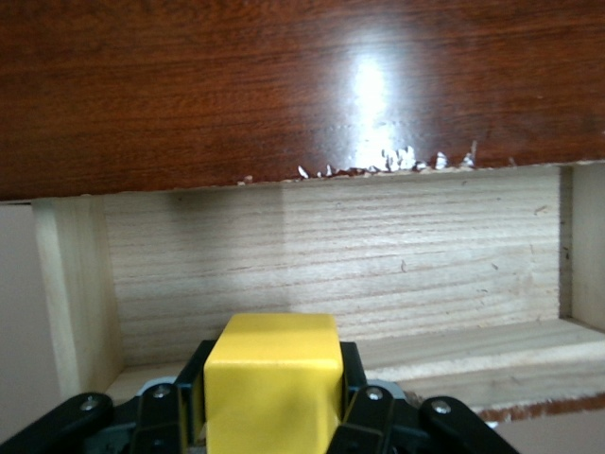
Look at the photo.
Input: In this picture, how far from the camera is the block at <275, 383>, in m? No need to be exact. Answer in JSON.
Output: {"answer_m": 0.14}
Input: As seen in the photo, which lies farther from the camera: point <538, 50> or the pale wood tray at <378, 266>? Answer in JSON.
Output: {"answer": "pale wood tray at <378, 266>"}
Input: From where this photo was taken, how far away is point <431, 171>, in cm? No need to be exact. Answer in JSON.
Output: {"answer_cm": 15}
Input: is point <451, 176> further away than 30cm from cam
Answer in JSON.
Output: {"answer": false}
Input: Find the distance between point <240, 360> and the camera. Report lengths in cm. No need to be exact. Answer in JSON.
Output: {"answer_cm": 14}
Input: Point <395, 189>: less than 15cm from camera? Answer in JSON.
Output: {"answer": false}
